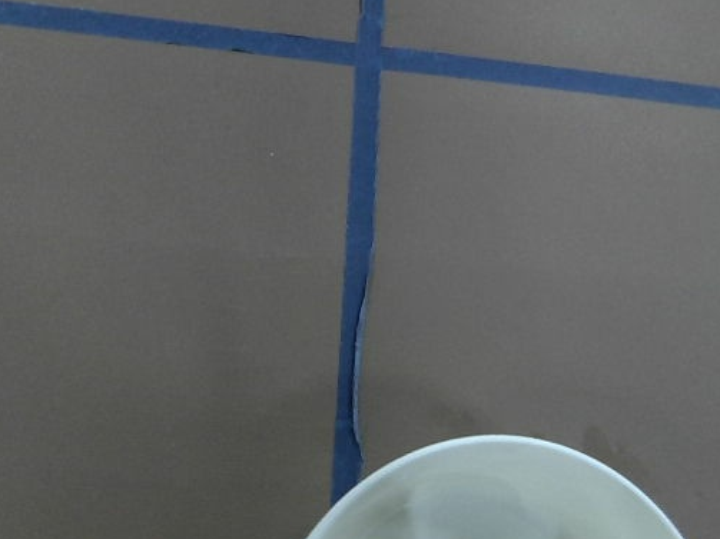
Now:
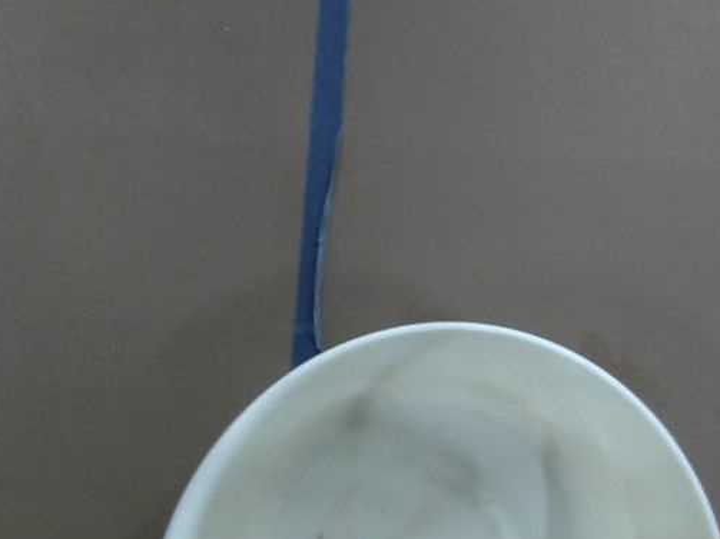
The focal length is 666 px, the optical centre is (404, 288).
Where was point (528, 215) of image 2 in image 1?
[535, 322]
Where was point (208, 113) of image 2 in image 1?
[256, 230]
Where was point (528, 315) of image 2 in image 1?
[538, 411]
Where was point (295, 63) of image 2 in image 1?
[332, 186]
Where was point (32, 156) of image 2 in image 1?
[95, 267]
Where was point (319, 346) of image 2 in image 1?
[358, 440]
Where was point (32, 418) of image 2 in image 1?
[94, 512]
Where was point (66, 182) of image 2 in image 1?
[127, 291]
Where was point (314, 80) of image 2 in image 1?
[349, 202]
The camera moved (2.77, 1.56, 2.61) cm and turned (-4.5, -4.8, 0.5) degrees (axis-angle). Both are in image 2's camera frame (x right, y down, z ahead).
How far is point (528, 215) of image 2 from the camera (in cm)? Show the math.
Same point in image 1: (535, 322)
Lens distortion: small
Corrected for the turn = (535, 322) rotated by (4.5, 4.8, -0.5) degrees = (594, 268)
Parallax in x = 594 - 528 = 66 px
Pixels from centre = 594 - 404 = 190 px
Depth = (focal length * move right - pixels from centre * move ahead) / parallax = (666 * 2.77 - 190 * 2.61) / 66 = (1844.82 - 495.9) / 66 = 1348.92 / 66 = 20.4 cm
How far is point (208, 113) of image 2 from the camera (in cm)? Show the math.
Same point in image 1: (256, 230)
Lens distortion: small
Corrected for the turn = (256, 230) rotated by (4.5, 4.8, -0.5) degrees = (312, 179)
Parallax in x = 312 - 208 = 104 px
Pixels from centre = 312 - 404 = -92 px
Depth = (focal length * move right - pixels from centre * move ahead) / parallax = (666 * 2.77 - (-92) * 2.61) / 104 = (1844.82 - (-240.12)) / 104 = 2084.94 / 104 = 20.0 cm
